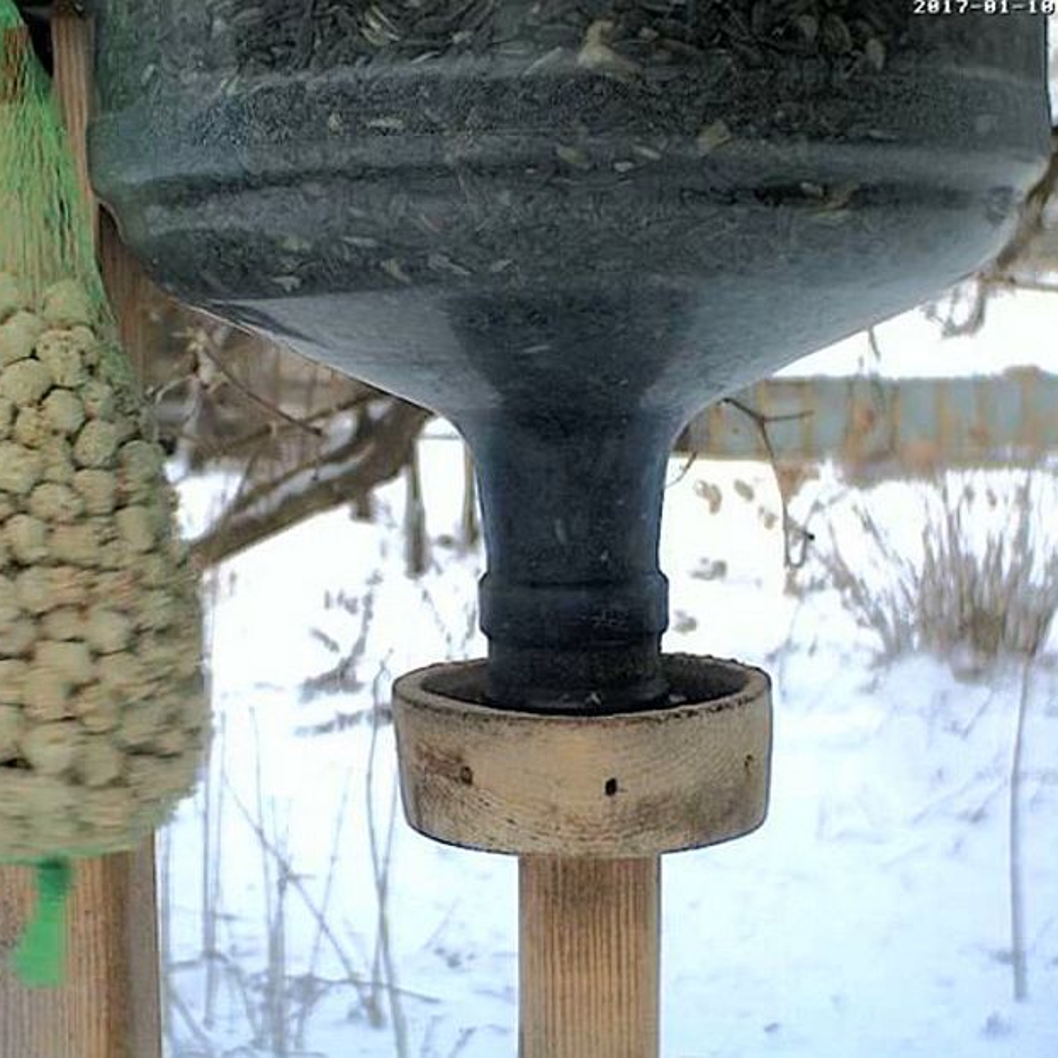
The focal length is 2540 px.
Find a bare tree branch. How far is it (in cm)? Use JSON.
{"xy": [316, 484], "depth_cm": 292.8}
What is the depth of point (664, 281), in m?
1.631
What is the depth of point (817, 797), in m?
3.634
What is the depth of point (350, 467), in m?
2.965
